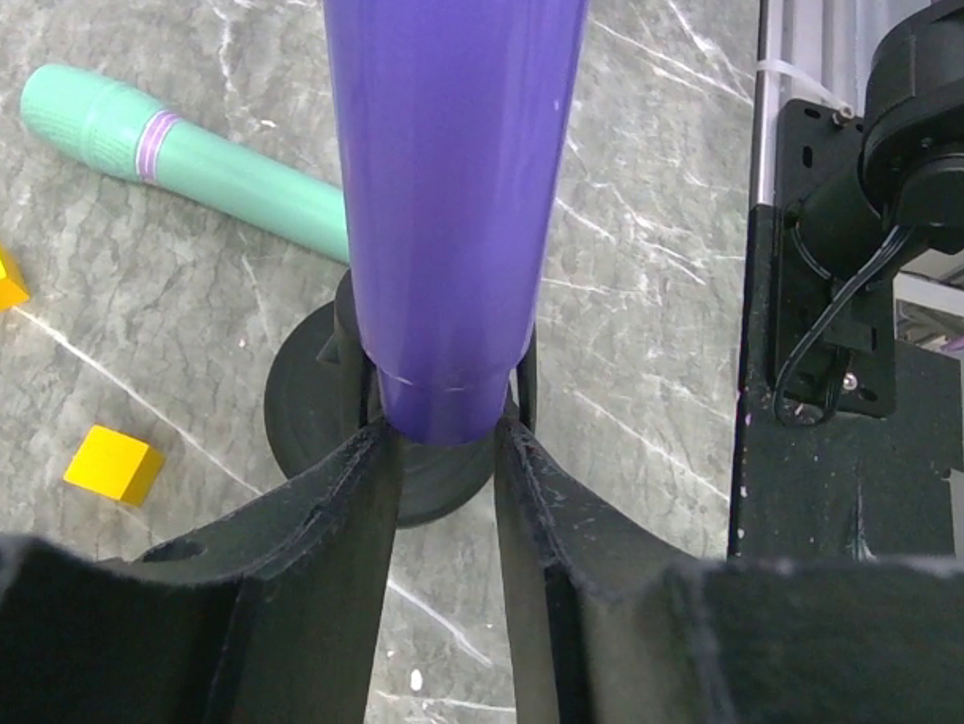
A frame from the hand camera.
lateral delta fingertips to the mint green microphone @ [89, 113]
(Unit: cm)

left: 17.4 cm

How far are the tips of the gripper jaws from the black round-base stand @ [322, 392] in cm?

about 17.6 cm

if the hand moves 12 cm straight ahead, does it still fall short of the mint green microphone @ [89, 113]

yes

